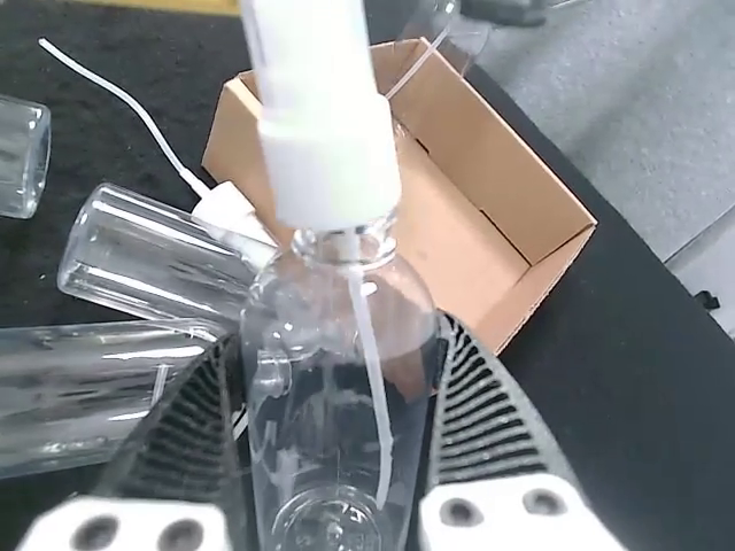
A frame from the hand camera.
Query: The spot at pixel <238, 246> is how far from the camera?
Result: 0.215 m.
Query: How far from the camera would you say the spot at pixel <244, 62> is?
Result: 0.319 m.
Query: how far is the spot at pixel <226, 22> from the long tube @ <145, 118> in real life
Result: 0.126 m.
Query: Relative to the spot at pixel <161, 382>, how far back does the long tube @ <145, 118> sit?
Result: 0.074 m.
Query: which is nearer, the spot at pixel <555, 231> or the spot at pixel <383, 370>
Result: The spot at pixel <383, 370>.
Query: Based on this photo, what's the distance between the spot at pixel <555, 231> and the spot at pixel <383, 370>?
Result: 0.249 m.
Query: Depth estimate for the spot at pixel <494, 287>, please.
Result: 0.309 m.
